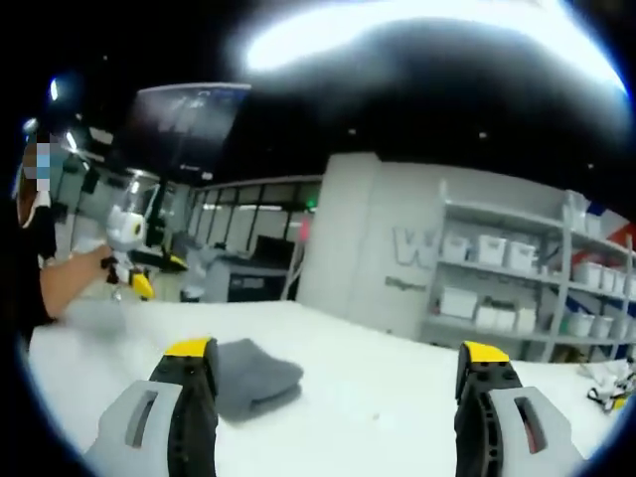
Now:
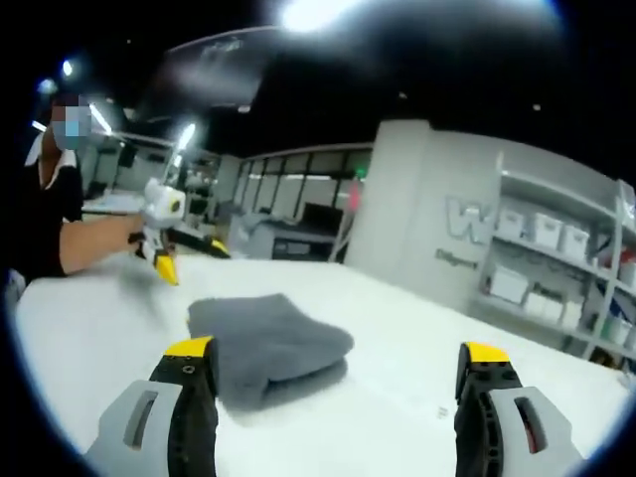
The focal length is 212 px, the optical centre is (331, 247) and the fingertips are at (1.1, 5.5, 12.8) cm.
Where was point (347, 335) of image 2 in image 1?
[298, 366]
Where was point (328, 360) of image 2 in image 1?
[286, 384]
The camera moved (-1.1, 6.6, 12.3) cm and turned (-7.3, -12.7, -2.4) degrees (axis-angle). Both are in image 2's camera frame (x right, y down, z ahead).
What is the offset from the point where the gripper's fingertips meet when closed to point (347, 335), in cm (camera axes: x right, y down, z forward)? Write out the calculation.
Match in image 1: (298, 366)
Lens distortion: too large to triangulate
Estimated depth ≈ 26.3 cm
Right of the camera ≈ 2.1 cm
Down from the camera ≈ 11.7 cm
Offset = (right, down, depth) - fingertips = (2.1, 11.7, 26.3) - (1.1, 5.5, 12.8) = (1.0, 6.2, 13.5) cm
Between the fingers? no
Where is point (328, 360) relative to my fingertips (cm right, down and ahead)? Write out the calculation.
Match in image 1: (286, 384)
Lens distortion: too large to triangulate
Estimated depth ≈ 22.1 cm
Right of the camera ≈ -0.4 cm
Down from the camera ≈ 13.1 cm
Offset = (right, down, depth) - fingertips = (-0.4, 13.1, 22.1) - (1.1, 5.5, 12.8) = (-1.5, 7.6, 9.3) cm
Between the fingers? no
